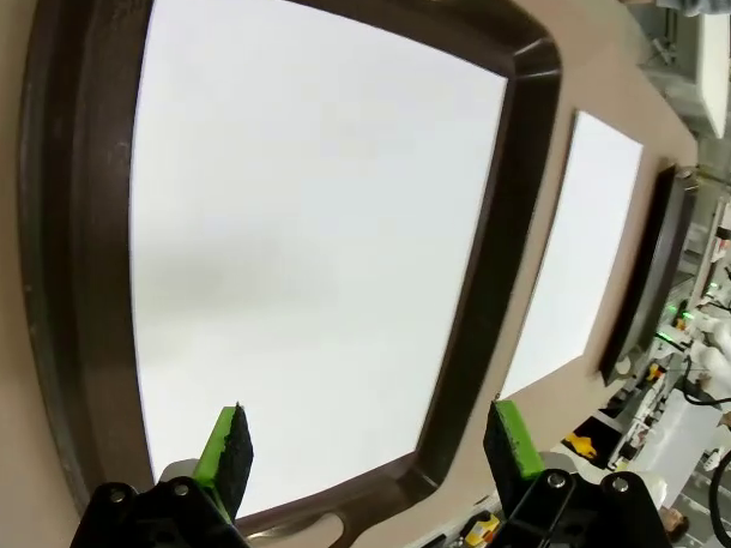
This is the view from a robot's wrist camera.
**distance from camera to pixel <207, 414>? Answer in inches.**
8.0 in

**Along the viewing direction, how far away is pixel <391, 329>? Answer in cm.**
26.8 cm

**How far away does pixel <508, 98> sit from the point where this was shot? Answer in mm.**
262 mm

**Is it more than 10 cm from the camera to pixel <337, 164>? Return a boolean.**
true

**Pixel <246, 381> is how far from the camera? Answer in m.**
0.212 m

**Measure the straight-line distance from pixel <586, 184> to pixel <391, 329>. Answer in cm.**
26.3 cm

